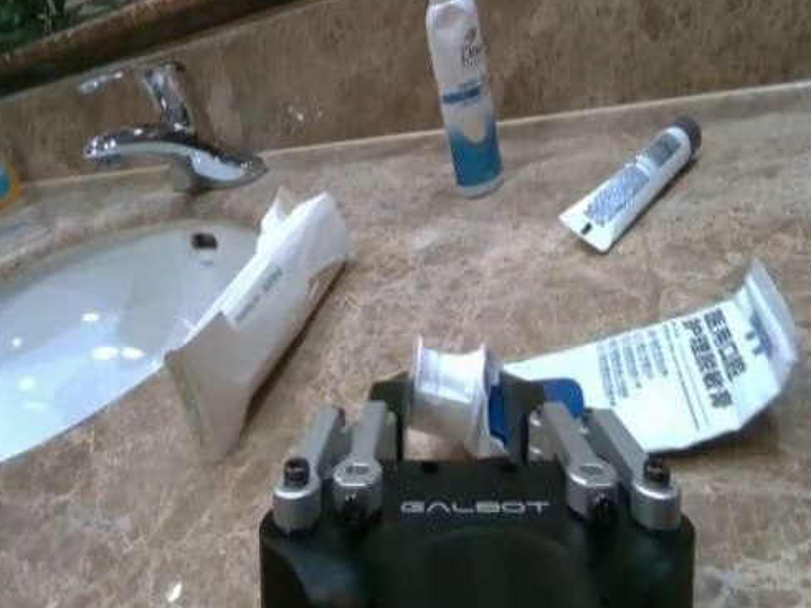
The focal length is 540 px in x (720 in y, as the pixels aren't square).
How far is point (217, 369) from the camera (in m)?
0.253
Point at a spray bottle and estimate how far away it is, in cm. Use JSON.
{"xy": [460, 76], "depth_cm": 38.7}
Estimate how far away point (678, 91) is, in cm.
45.0
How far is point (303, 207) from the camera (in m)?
0.361
